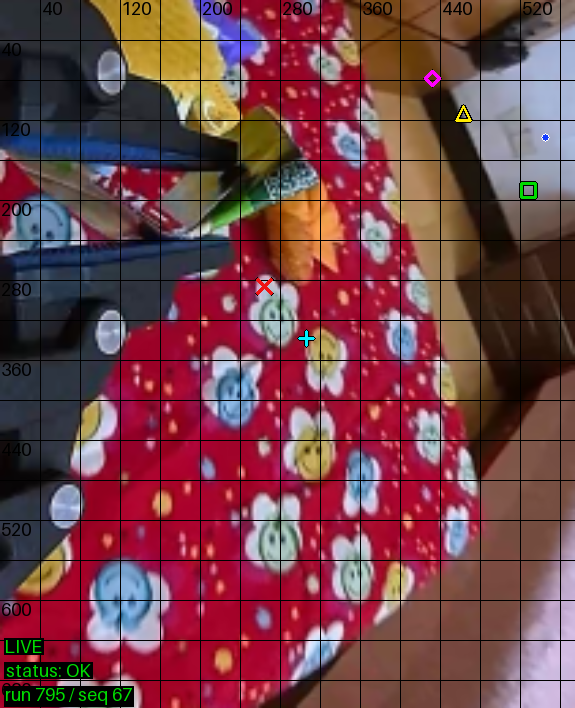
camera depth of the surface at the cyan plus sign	1.0 feet
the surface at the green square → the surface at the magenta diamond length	1.8 feet
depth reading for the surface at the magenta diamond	5.4 feet
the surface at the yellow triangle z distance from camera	6.1 feet
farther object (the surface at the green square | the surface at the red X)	the surface at the green square
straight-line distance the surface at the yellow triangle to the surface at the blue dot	1.1 feet
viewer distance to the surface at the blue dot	5.6 feet
